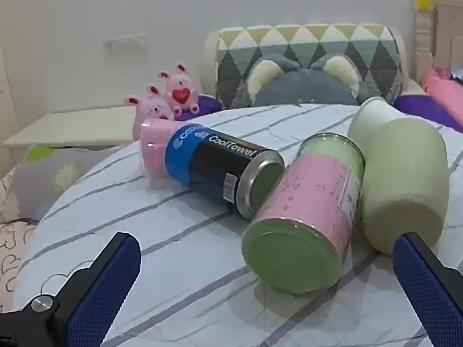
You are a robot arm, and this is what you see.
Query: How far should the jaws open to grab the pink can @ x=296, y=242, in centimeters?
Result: 5.9 centimeters
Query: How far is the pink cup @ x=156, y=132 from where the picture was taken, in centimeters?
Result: 33.3 centimeters
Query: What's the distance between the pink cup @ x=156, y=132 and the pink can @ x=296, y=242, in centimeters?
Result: 21.5 centimeters
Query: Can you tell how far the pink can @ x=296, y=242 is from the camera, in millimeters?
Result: 181 millimeters
